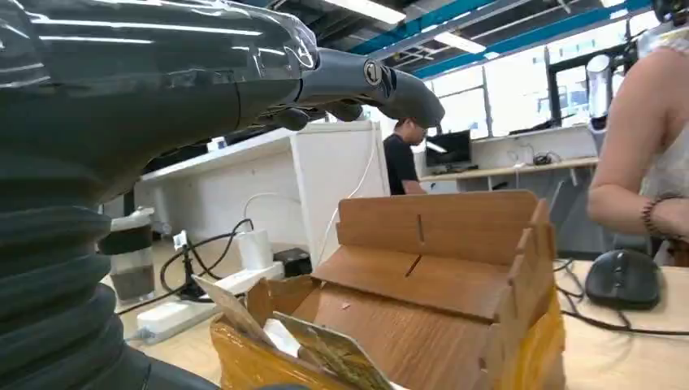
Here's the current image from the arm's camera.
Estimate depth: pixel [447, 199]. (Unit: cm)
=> Maybe 28 cm.
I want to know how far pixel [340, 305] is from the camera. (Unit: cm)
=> Pixel [340, 305] sits about 28 cm away.
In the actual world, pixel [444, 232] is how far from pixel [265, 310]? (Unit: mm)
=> The distance is about 156 mm.
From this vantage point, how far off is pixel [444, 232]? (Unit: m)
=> Around 0.28 m.
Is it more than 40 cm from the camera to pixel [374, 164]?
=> Yes.
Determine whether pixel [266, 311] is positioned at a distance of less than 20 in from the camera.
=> Yes.
